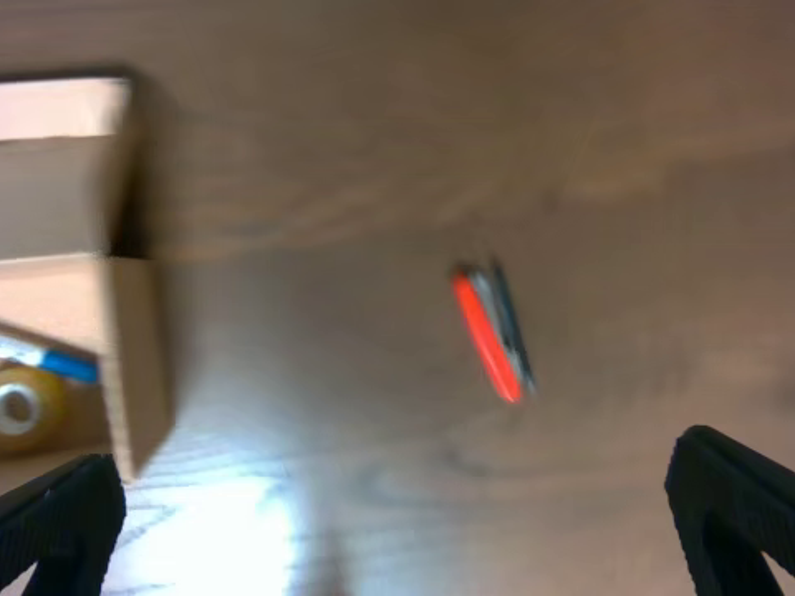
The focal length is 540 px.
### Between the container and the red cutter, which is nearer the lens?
The container.

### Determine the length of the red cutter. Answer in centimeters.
About 11.7 cm.

